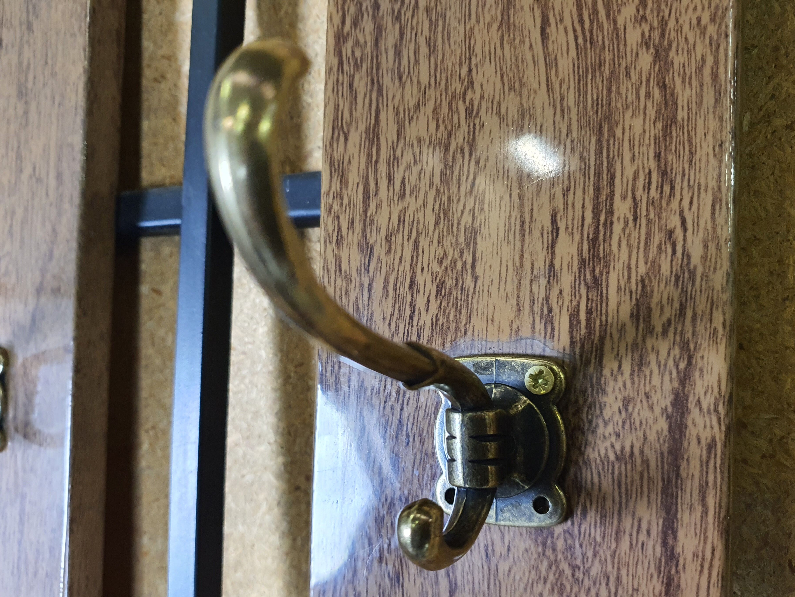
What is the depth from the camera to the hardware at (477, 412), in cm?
12.3
